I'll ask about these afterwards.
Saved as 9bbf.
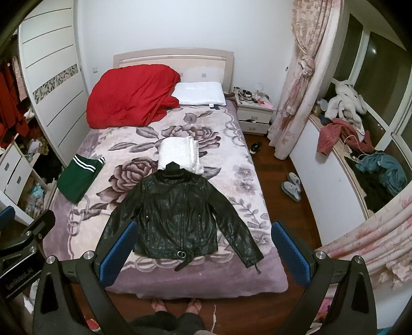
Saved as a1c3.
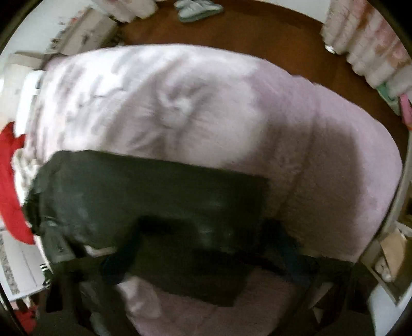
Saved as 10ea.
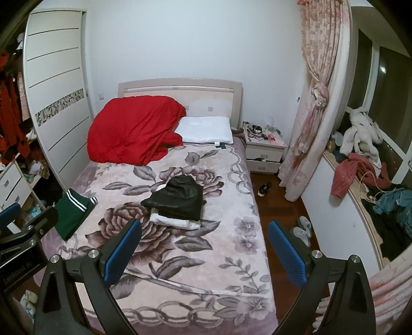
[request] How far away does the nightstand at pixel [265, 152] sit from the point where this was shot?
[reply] About 199.9 cm
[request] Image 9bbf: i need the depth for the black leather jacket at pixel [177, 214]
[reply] About 75.9 cm
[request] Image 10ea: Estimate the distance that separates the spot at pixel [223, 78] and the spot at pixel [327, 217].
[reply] About 197.5 cm
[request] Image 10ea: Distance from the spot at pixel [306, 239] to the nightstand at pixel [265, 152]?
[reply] About 122.7 cm
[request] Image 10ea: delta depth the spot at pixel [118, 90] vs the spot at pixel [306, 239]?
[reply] About 29.8 cm
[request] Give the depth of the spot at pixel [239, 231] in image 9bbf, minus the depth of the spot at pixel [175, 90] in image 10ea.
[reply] -98.9 cm
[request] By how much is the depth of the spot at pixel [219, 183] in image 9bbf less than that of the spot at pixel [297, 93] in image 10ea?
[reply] 74.9 cm
